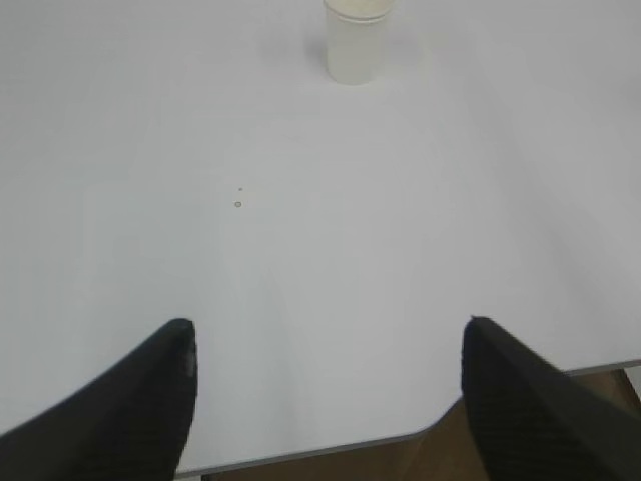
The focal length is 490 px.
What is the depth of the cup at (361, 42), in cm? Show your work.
True size ≈ 5.8 cm
Edges: (326, 42), (382, 42)
Apparent size = 382 - 326 = 56 px
Depth = focal length × true size / apparent size = 490 × 5.8 / 56 = 50.8 cm
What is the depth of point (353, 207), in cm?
44.5
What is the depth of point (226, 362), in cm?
35.9
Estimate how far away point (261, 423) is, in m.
0.335
